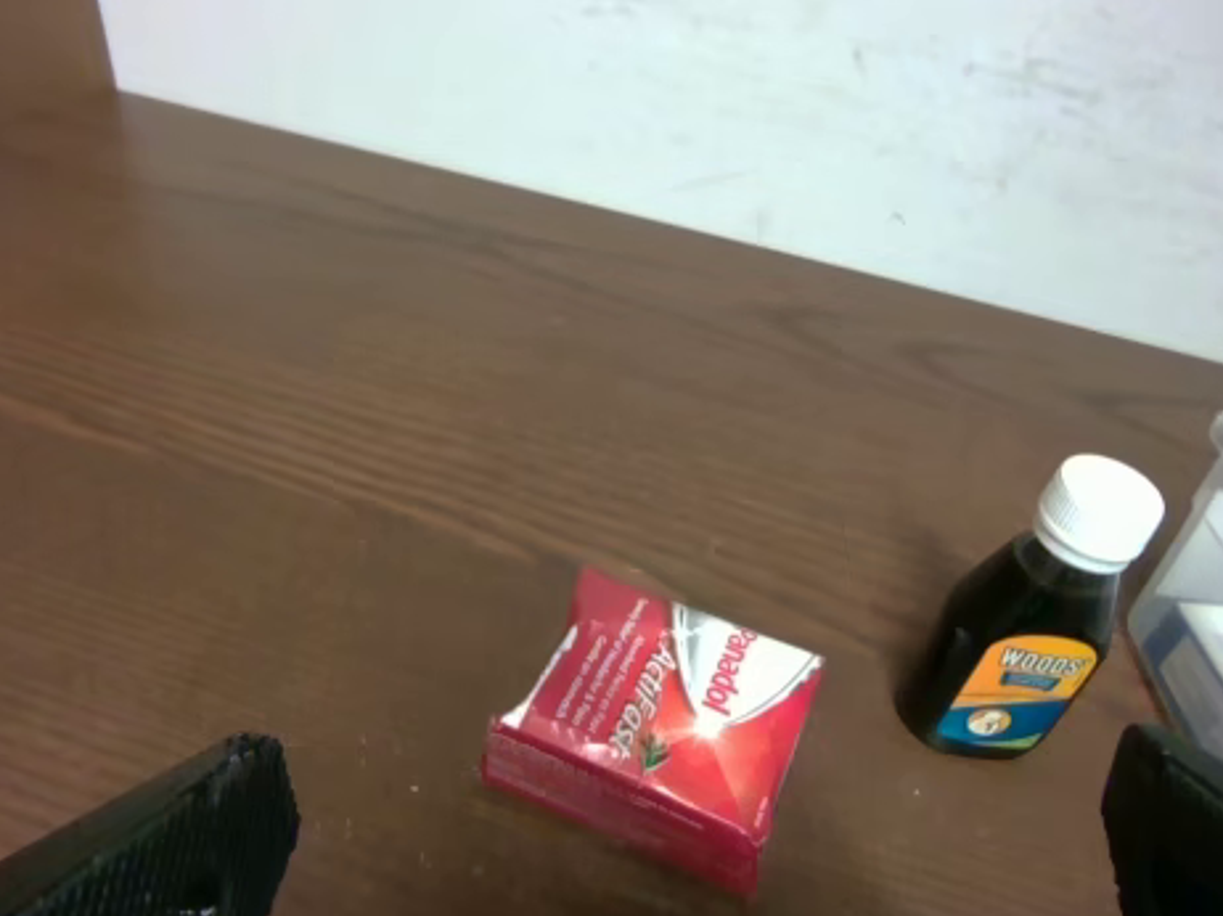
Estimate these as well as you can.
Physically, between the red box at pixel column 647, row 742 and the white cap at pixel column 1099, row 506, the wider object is the red box.
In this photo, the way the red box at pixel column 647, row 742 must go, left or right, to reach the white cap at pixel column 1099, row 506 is right.
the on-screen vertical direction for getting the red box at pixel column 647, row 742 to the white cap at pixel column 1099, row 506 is up
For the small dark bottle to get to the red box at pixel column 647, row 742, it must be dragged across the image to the left.
